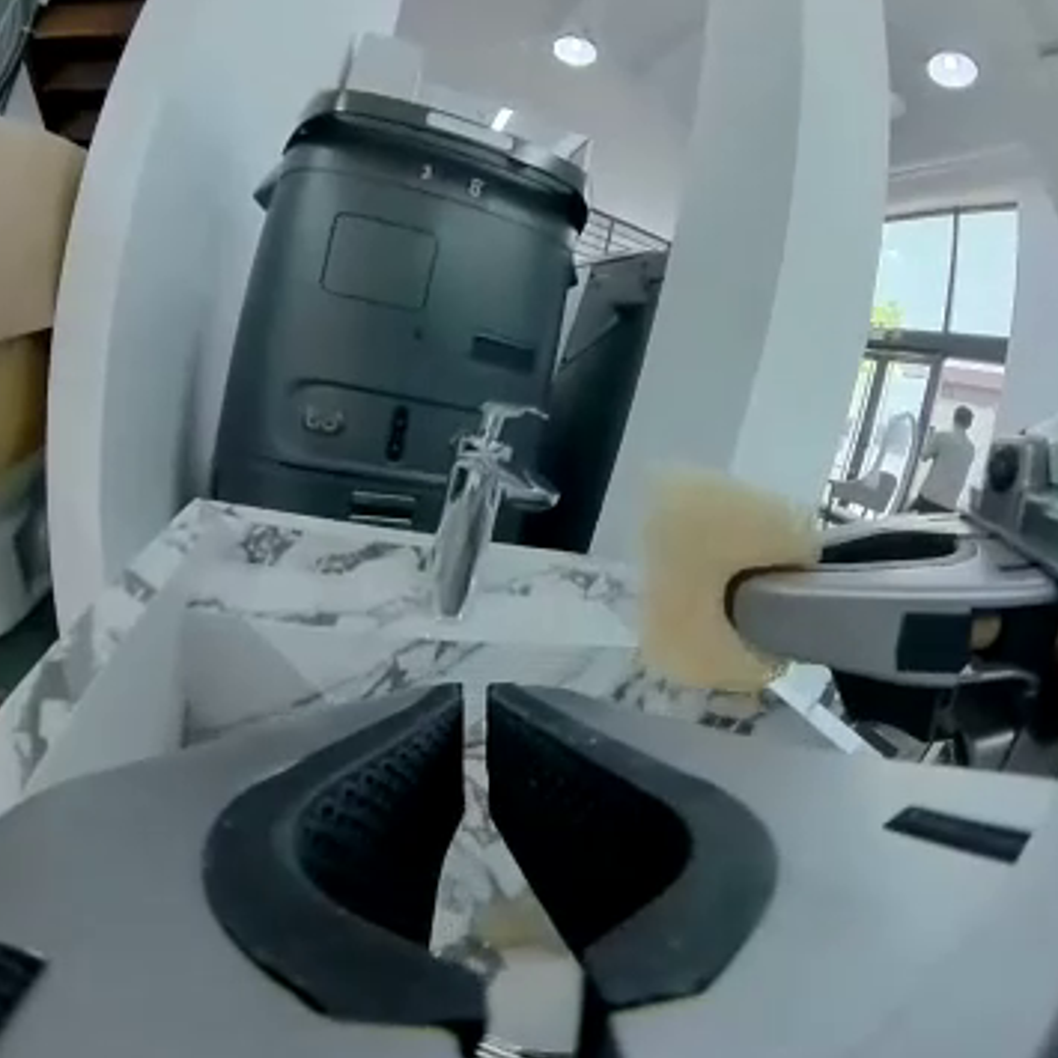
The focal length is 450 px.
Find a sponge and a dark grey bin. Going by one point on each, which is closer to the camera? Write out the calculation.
Sponge: at (707, 579), depth ≈ 14.6 cm
Dark grey bin: at (403, 305), depth ≈ 66.7 cm
Compare the depths: 14.6 < 66.7
Closer to the camera: sponge
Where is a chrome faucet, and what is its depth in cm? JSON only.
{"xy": [481, 496], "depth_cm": 34.0}
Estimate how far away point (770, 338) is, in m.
0.474
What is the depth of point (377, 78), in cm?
149.8
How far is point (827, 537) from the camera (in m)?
0.149
